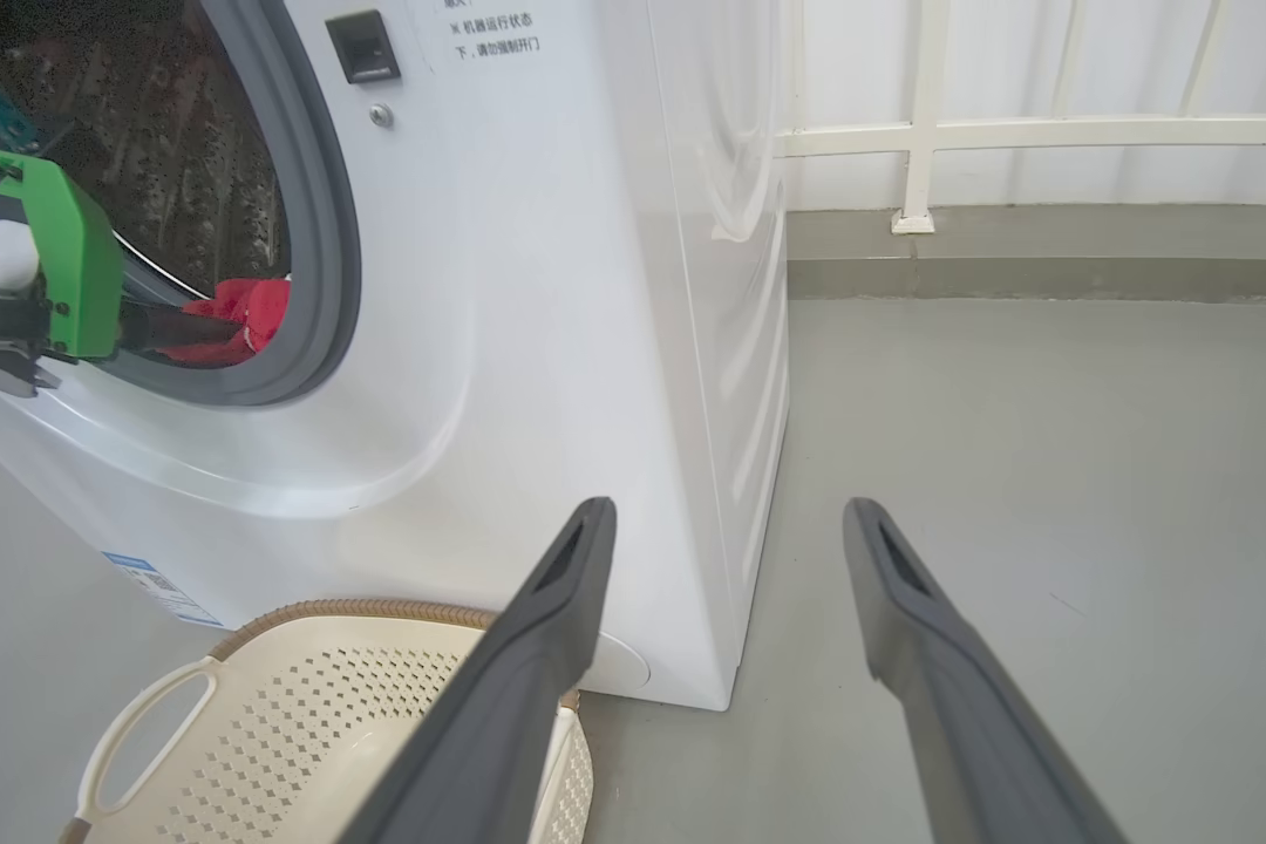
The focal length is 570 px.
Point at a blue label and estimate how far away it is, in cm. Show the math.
Position in the image: (154, 584)
Opposite edges: (116, 553), (205, 625)
Apparent span = sqrt((205 - 116)**2 + (625 - 553)**2) = 114 px
Actual span ~ 10.9 cm
Distance = focal length * actual span / apparent span = 570 * 10.9 / 114 = 54.5 cm
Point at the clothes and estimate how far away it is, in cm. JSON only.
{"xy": [247, 311], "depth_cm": 35.0}
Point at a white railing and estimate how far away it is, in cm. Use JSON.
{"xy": [923, 129], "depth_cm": 95.3}
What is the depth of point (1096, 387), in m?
0.759
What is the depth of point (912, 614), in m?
0.079
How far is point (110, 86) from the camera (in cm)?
45.2
